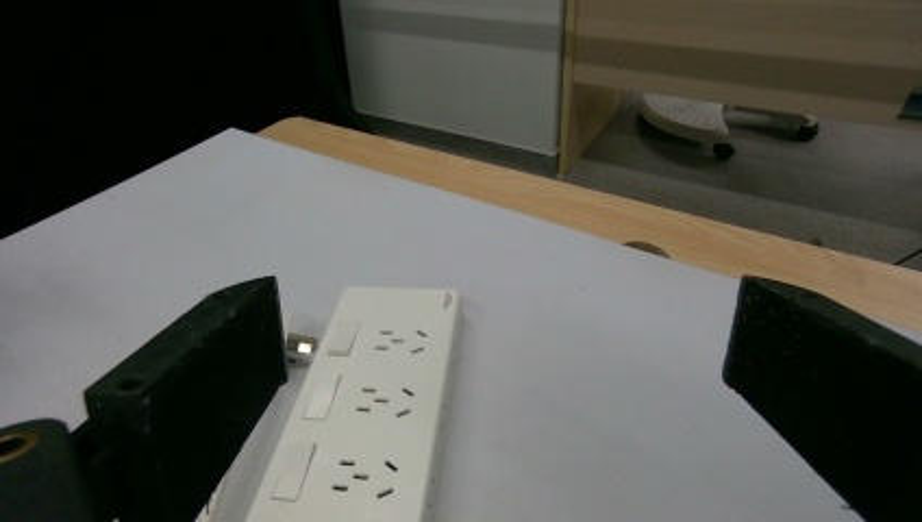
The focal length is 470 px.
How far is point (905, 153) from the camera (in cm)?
156.5
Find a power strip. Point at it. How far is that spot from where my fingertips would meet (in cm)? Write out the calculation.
Where the fingertips would meet: at (497, 288), depth: about 11.2 cm
Power strip: at (357, 460), depth: about 24.3 cm
Ahead = object depth - fingertip depth = 24.3 - 11.2 = 13.1 cm
Right of the fingertips: about -6.2 cm
Down from the fingertips: about 9.6 cm
Straight-line distance = sqrt(ahead^2 + right^2 + down^2) = sqrt(13.1^2 + (-6.2)^2 + 9.6^2) = 17.4 cm
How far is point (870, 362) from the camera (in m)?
0.065
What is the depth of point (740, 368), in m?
0.088
